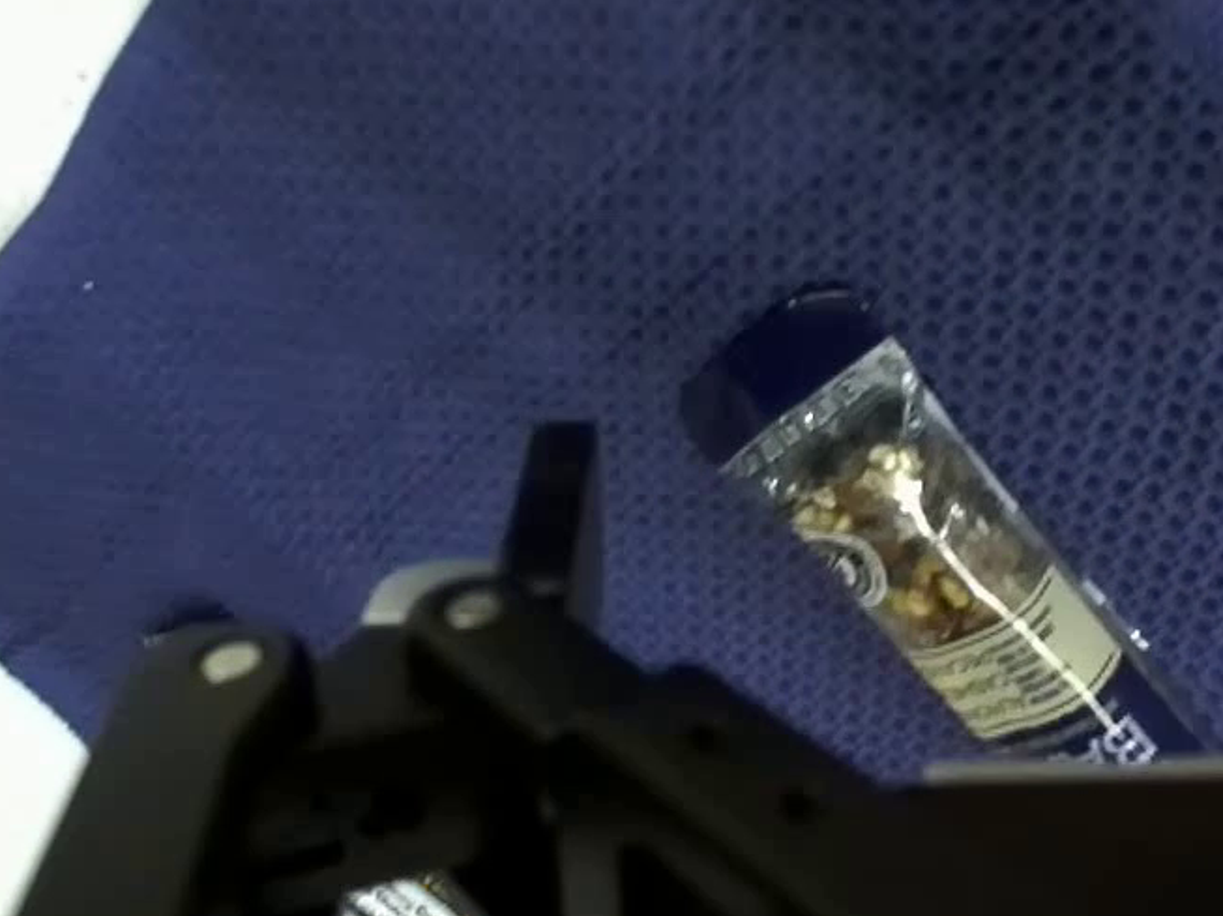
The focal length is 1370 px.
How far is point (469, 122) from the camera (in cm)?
24.2
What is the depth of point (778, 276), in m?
0.24
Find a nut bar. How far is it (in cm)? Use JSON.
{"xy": [941, 538], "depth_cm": 24.2}
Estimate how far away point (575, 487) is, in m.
0.14
